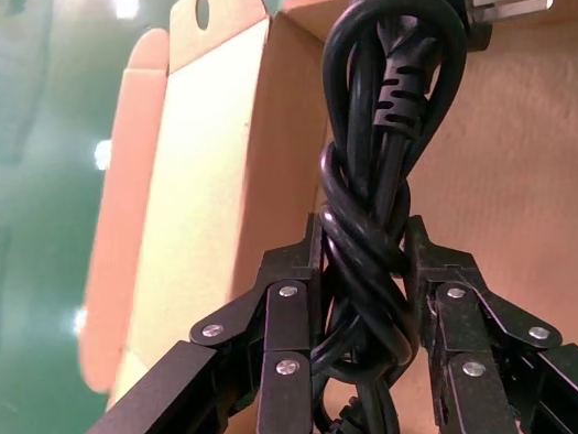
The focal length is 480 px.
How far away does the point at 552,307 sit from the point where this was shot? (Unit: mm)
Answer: 203 millimetres
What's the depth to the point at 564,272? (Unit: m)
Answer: 0.201 metres
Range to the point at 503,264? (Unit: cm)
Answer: 21.8 centimetres
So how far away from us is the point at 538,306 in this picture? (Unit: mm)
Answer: 206 millimetres
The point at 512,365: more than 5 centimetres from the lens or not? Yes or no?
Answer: yes
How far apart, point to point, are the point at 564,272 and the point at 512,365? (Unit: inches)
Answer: 4.7 inches
